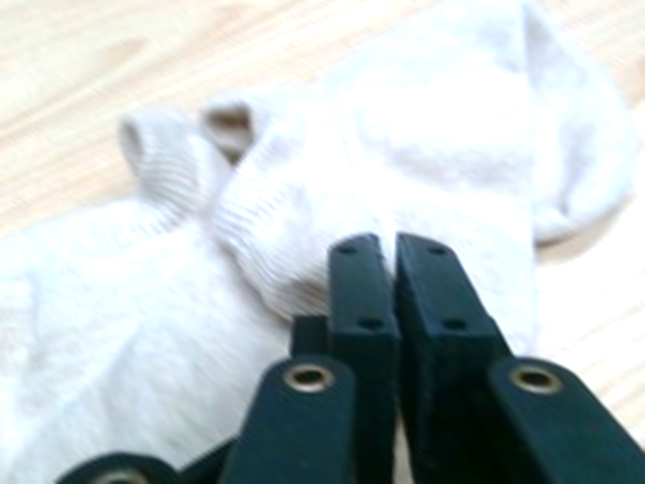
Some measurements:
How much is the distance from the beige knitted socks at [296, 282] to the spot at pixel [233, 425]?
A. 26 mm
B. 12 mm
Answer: A
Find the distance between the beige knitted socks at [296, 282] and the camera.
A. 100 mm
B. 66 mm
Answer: A
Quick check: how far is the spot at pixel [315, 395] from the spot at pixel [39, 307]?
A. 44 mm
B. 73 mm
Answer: B
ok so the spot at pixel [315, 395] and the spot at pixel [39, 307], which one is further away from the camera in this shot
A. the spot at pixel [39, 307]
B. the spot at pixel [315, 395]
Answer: A
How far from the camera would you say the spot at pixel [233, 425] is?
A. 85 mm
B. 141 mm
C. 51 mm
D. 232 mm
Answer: A
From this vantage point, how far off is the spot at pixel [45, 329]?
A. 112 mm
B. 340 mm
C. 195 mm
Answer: A
